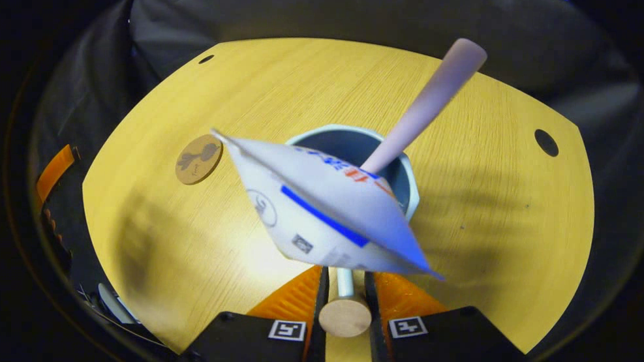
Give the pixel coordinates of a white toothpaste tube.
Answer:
[319,210]

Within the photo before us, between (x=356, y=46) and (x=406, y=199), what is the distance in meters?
0.402

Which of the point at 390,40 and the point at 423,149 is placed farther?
the point at 390,40

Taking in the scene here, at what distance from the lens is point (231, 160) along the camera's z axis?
9.42 inches

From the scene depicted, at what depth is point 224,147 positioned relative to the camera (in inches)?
9.98

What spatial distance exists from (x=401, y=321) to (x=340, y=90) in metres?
0.292

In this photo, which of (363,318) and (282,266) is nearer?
(363,318)

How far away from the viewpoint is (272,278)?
166 millimetres

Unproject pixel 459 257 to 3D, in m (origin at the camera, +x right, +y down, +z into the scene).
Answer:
(0.114, 0.076, 0.140)

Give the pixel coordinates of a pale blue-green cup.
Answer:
(408, 183)

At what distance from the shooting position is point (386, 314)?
74 mm

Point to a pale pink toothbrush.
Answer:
(430, 101)

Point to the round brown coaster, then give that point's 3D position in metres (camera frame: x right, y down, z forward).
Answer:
(198, 158), at (-0.170, -0.033, 0.250)

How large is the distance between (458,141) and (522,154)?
9.8cm

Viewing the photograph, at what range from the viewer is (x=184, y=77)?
0.414m

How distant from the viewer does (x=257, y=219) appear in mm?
197

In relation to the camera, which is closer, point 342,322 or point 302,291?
point 342,322

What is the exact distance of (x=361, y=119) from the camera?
235 millimetres

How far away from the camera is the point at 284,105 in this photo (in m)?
0.270

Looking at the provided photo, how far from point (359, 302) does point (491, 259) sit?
147 millimetres

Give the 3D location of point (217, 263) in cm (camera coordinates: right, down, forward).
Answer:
(-10.9, 9.5, 18.0)
